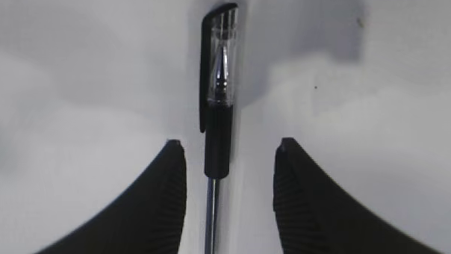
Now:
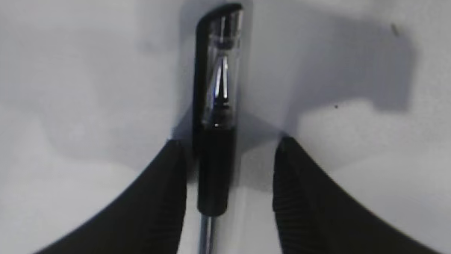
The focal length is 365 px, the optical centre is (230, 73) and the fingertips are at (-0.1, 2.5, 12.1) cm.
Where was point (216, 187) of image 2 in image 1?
[220, 154]
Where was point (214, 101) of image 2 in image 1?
[217, 81]
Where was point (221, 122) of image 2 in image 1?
[222, 98]
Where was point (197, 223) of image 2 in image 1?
[204, 187]
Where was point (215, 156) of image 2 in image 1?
[218, 128]
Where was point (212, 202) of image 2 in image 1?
[216, 167]
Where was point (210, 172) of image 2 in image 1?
[214, 142]
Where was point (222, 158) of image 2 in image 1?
[224, 130]
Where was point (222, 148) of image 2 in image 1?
[224, 121]
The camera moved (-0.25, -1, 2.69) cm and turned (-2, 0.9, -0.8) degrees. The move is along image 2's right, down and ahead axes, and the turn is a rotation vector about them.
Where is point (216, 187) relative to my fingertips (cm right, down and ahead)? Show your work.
In image 1: (220, 154)
Lens distortion: small
With the camera's turn undone = (220, 154) rotated by (2, -0.9, 0.8) degrees = (213, 141)
Shift in y = 141 - 187 = -46 px
Pixels from centre = 141 - 73 = 68 px
Depth = (focal length * move down - pixels from centre * move ahead) / shift = (365 * (-1) - 68 * 2.69) / (-46) = (-365 - 182.92) / (-46) = -547.92 / (-46) = 11.9 cm
Right of the camera = (x - centre x) * depth / focal length = (216 - 230) * 11.9 / 365 = -0.5 cm
Down from the camera = (y - centre y) * depth / focal length = (187 - 73) * 11.9 / 365 = 3.7 cm
Offset = (right, down, depth) - fingertips = (-0.5, 3.7, 11.9) - (-0.1, 2.5, 12.1) = (-0.4, 1.2, -0.2) cm
Would the fingertips close on that exact spot? yes
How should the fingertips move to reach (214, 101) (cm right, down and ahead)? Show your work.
In image 1: (217, 81)
Lens distortion: small
With the camera's turn undone = (217, 81) rotated by (2, -0.9, 0.8) degrees = (211, 68)
Shift in y = 68 - 101 = -33 px
Pixels from centre = 68 - 73 = -5 px
Depth = (focal length * move down - pixels from centre * move ahead) / shift = (365 * (-1) - (-5) * 2.69) / (-33) = (-365 - (-13.45)) / (-33) = -351.55 / (-33) = 10.7 cm
Right of the camera = (x - centre x) * depth / focal length = (214 - 230) * 10.7 / 365 = -0.5 cm
Down from the camera = (y - centre y) * depth / focal length = (101 - 73) * 10.7 / 365 = 0.8 cm
Offset = (right, down, depth) - fingertips = (-0.5, 0.8, 10.7) - (-0.1, 2.5, 12.1) = (-0.4, -1.7, -1.4) cm
Would the fingertips close on that exact spot? no
